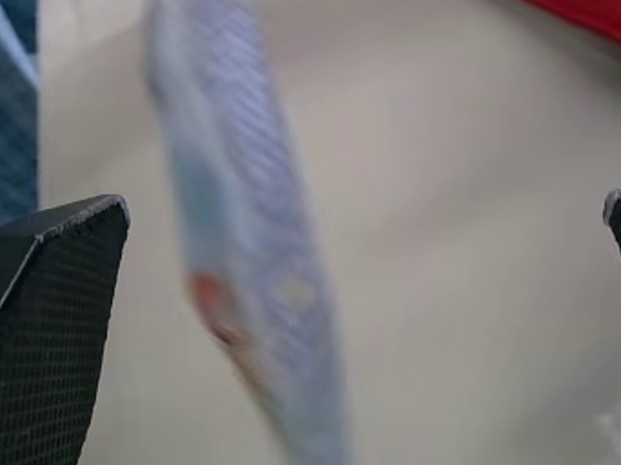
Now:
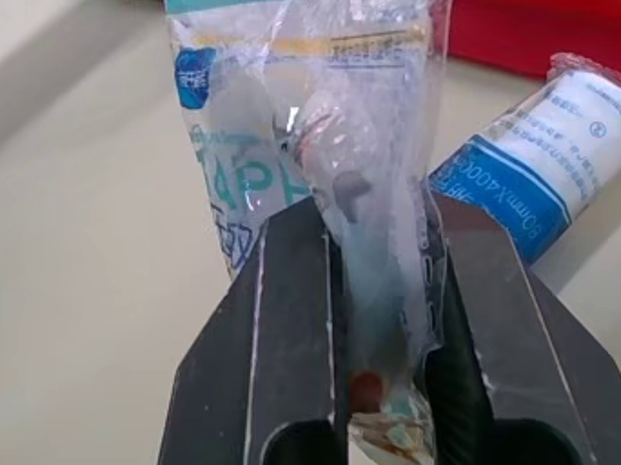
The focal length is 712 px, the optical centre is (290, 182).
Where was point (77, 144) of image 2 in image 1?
[296, 93]
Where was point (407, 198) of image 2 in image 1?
moved
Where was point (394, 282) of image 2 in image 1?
moved
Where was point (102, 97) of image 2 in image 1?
[337, 43]
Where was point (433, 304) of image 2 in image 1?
on the gripper
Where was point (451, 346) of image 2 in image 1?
on the gripper
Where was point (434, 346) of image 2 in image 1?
on the gripper
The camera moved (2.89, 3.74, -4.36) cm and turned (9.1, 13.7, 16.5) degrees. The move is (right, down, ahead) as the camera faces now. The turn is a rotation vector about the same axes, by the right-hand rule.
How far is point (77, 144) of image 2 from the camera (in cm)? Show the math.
In image 1: (296, 93)
Lens distortion: small
Corrected for the turn = (296, 93) rotated by (-9.1, -13.7, -16.5) degrees = (115, 232)
Disparity in y = 232 - 144 = 88 px
Pixels from centre = 232 - 182 = 50 px
Depth = (focal length * move down - pixels from centre * move ahead) / disparity = (712 * 3.74 - 50 * (-4.36)) / 88 = (2662.88 - (-218)) / 88 = 2880.88 / 88 = 32.7 cm
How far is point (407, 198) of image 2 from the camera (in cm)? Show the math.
In image 1: it moved, so can't triangulate
Depth by eye ≈ 6.8 cm
